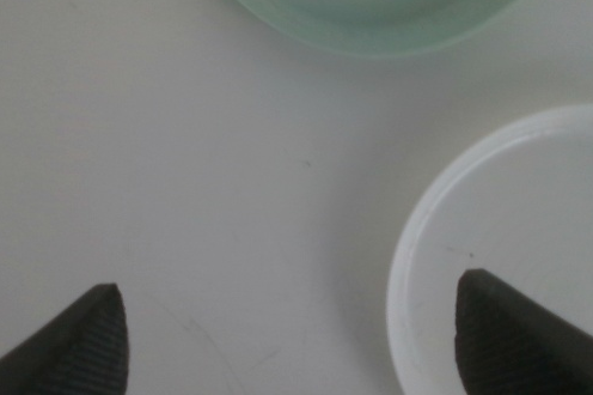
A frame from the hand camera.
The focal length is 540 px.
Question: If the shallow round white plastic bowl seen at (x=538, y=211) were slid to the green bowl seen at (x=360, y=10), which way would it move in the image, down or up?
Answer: up

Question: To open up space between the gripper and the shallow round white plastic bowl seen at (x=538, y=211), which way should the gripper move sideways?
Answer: left

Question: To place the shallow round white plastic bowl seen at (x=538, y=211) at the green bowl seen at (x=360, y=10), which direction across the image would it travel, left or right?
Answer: left

